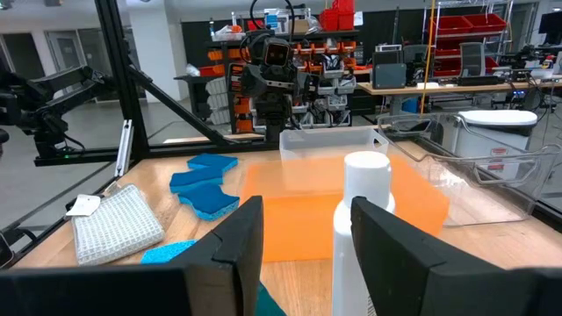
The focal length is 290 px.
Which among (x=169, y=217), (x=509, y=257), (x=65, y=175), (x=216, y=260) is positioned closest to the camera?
(x=216, y=260)

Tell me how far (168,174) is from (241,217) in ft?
1.973

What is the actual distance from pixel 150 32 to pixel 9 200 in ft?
9.597

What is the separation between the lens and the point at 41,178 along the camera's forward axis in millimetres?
2801

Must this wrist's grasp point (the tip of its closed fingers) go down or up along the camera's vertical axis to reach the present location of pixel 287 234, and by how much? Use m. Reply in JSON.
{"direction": "down", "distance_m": 0.069}

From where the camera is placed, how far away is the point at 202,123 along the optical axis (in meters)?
0.735

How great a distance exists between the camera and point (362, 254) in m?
0.093

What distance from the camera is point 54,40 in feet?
12.906

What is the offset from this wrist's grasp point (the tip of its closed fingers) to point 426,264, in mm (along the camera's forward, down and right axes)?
(-49, 4, 20)

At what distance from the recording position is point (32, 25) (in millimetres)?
3850

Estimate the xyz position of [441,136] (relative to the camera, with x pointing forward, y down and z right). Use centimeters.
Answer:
(74.0, -5.8, 40.7)

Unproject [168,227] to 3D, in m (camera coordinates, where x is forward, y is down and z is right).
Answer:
(0.433, 0.105, -0.177)

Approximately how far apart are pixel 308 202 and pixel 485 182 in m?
0.267

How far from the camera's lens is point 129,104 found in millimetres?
689

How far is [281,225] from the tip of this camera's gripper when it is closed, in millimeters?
222

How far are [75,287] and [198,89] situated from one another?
342.2 cm

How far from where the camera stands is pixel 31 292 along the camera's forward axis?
0.035m

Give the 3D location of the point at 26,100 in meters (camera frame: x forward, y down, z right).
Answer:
(0.635, -0.131, -0.579)

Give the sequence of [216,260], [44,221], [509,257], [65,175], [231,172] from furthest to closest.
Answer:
[65,175] > [44,221] > [231,172] > [509,257] > [216,260]

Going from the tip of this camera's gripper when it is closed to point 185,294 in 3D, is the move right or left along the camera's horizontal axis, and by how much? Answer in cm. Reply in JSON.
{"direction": "left", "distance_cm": 2.3}

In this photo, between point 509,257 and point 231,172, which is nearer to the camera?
point 509,257

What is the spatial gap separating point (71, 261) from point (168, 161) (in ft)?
1.208

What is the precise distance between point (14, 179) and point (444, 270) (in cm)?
387.1

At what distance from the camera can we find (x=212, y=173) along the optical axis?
24.10 inches

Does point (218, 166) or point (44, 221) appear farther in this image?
point (44, 221)

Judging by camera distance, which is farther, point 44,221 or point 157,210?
point 44,221

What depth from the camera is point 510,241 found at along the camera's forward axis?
1.167 ft
